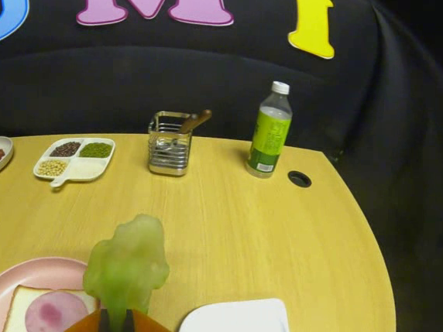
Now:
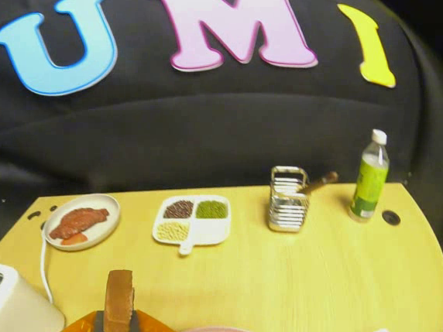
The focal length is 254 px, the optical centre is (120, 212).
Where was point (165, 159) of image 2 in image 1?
[63, 106]
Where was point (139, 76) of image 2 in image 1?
[46, 31]
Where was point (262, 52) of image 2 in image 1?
[170, 10]
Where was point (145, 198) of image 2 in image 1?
[39, 140]
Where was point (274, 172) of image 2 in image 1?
[159, 116]
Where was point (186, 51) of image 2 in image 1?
[91, 8]
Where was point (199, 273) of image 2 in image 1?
[67, 207]
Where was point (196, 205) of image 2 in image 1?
[83, 146]
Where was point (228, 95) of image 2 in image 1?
[128, 48]
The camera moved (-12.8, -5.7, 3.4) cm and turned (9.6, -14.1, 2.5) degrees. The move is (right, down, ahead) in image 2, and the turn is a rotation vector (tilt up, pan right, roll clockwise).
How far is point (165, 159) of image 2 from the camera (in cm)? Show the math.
Same point in image 1: (63, 106)
Lens distortion: too large to triangulate
Depth by eye ≈ 67.8 cm
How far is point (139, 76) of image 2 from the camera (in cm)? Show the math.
Same point in image 1: (46, 31)
Lens distortion: too large to triangulate
Depth by eye ≈ 53.3 cm
